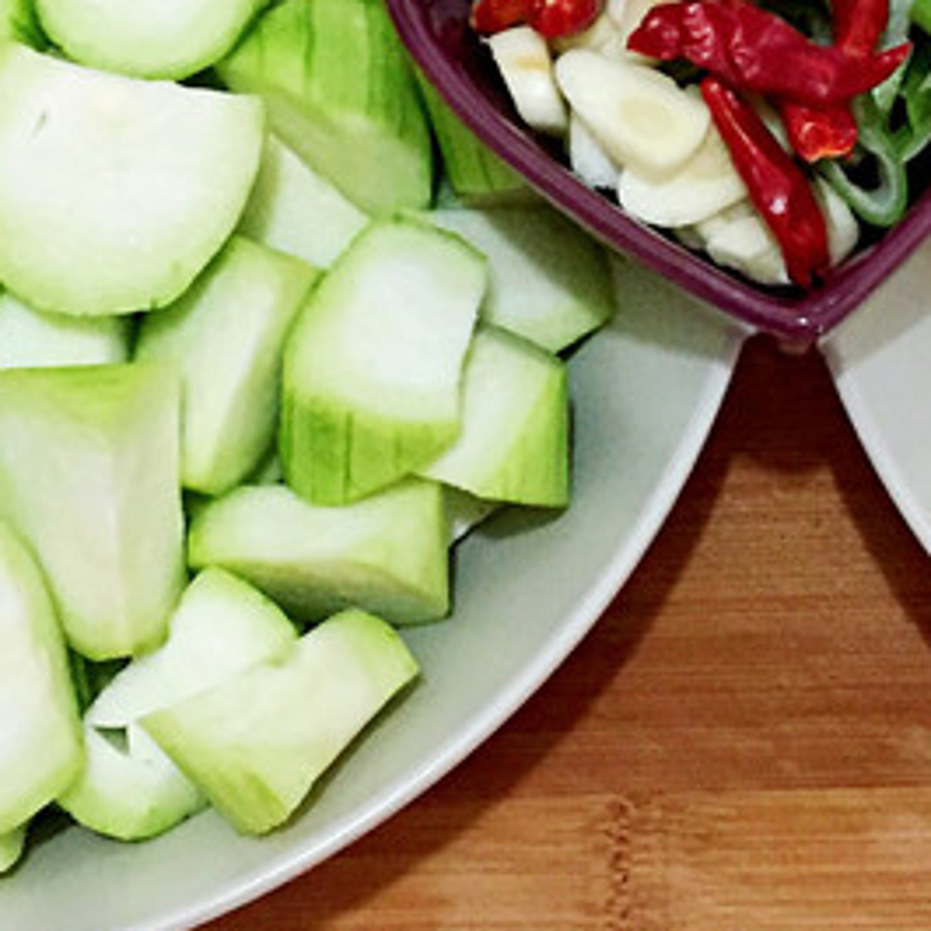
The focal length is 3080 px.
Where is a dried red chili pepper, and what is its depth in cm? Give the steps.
Position in the image: (761, 50)
Opposite edges: (642, 22), (887, 78)
Span in pixels = sqrt((887 - 642)^2 + (78 - 22)^2) = 251 px
True span ≈ 3.3 cm
Depth = focal length * true span / span in pixels = 3080 * 3.3 / 251 = 40.5 cm
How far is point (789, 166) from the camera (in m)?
0.41
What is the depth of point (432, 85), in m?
0.41
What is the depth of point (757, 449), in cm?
47.0
